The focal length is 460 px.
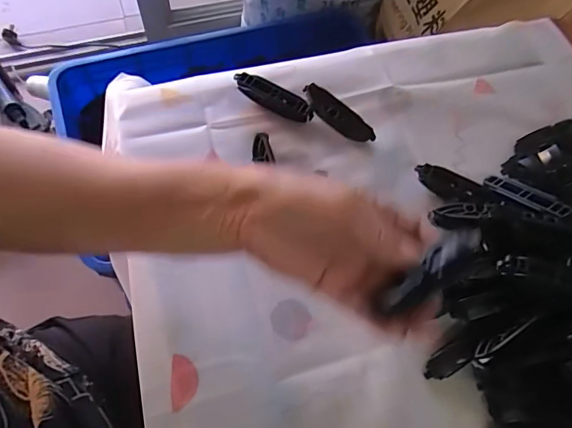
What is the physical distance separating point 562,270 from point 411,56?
0.257 metres

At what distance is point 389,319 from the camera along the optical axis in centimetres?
27.5

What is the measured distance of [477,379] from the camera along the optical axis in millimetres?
335

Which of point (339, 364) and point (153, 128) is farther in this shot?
point (153, 128)

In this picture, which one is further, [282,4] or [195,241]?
[282,4]

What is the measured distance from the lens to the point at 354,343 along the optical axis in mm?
349

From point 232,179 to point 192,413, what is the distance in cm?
16.8

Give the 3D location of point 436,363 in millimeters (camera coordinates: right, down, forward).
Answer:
(112, 112, 342)

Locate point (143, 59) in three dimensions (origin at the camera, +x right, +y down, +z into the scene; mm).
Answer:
(-264, -287, 848)

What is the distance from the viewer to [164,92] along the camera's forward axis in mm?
437

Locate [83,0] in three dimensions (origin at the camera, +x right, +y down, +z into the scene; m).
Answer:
(-0.622, -0.657, 1.406)

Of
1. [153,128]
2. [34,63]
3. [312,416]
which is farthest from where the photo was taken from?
[34,63]

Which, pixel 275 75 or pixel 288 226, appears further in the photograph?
pixel 275 75

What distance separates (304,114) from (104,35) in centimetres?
101.3

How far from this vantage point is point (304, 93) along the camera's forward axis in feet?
1.438

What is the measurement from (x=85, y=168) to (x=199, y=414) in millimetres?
184

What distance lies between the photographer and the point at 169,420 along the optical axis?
32.1 centimetres

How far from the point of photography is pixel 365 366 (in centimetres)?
34.1

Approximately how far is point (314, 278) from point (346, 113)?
19.2cm

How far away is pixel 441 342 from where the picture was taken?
353 mm

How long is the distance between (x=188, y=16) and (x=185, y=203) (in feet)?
3.377

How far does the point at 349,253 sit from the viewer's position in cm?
28.6

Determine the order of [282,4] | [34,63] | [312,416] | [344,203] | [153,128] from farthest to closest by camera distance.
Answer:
[34,63] > [282,4] > [153,128] > [312,416] > [344,203]
